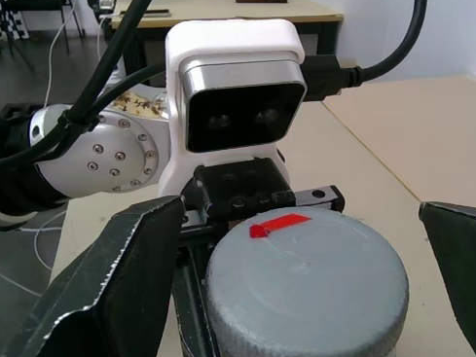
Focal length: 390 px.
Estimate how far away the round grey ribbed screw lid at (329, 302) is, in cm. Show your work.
True span ≈ 4.8 cm
Edge pixels: (211, 255), (400, 331)
Span in pixels = sqrt((400 - 211)^2 + (331 - 255)^2) = 204 px
Depth = focal length * true span / span in pixels = 390 * 4.8 / 204 = 9.2 cm
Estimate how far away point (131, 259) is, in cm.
6.7
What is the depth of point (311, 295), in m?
0.087
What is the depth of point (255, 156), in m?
0.170
